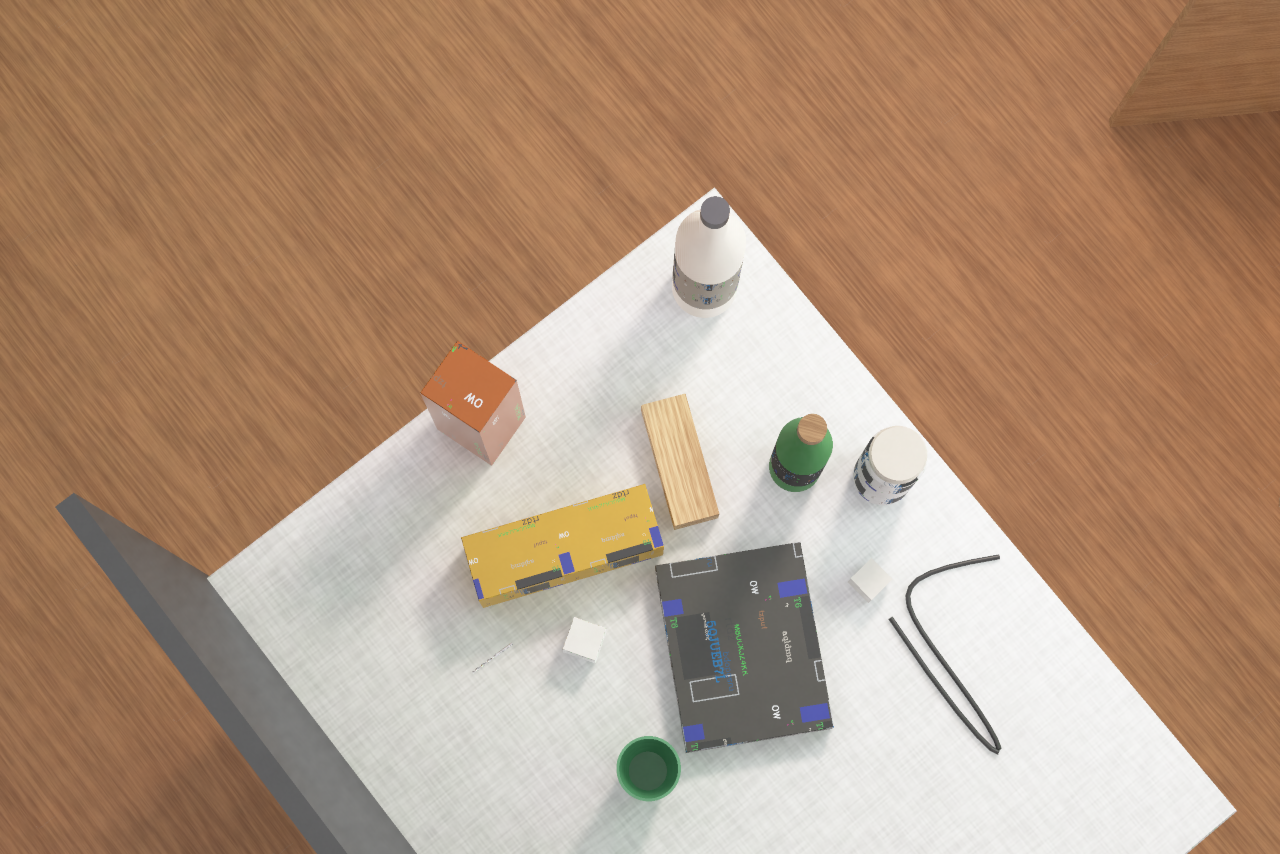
pixel (661, 752) camera range:
2.3 metres
the block at (680, 461) distance from viewpoint:
2.4 metres
nearer of pixel (549, 26) and the box at (563, 546):
the box at (563, 546)
est. distance the jar at (890, 465) to the box at (563, 546):
0.4 metres
which farther pixel (420, 203) vs the jar at (890, 465):
pixel (420, 203)
